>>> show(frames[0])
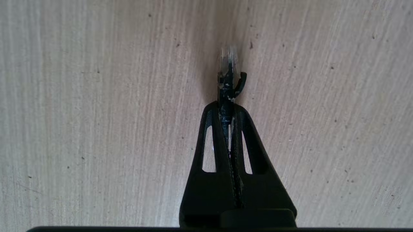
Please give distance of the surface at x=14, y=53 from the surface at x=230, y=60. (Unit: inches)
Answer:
4.7 in
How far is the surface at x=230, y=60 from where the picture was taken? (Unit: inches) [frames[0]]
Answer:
4.7 in
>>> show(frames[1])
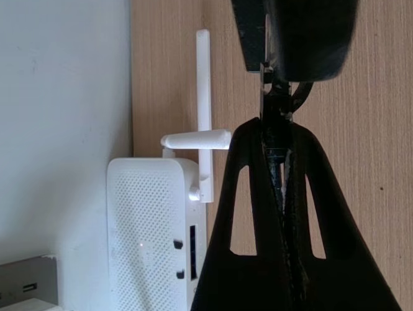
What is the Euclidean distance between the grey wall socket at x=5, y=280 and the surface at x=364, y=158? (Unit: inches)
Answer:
13.5 in
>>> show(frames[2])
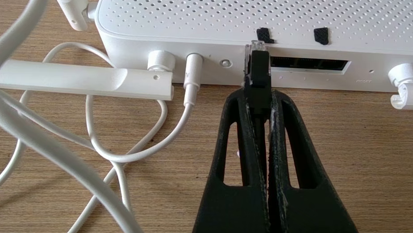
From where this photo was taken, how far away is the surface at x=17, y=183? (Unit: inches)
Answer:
5.7 in
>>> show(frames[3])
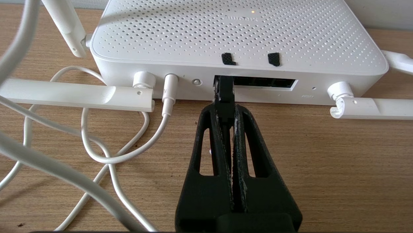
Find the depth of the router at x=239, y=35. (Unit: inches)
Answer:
5.9 in
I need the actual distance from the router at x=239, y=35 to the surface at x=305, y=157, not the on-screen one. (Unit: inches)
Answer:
3.7 in
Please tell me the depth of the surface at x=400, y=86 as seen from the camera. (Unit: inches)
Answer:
7.4 in
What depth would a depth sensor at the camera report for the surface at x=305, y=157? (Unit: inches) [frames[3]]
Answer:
5.6 in
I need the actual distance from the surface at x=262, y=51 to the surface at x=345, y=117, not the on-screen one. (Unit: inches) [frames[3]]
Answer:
2.7 in
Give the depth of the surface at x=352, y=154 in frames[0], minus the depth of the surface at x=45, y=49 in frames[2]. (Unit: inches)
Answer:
-1.9 in
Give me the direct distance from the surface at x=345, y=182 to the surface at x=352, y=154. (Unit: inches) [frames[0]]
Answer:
0.9 in
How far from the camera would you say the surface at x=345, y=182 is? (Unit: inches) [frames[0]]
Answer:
5.8 in
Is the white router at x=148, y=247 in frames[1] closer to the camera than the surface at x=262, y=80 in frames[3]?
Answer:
No
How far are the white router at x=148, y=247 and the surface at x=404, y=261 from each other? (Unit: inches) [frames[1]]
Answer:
10.1 in
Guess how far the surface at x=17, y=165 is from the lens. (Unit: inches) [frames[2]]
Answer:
5.9 in
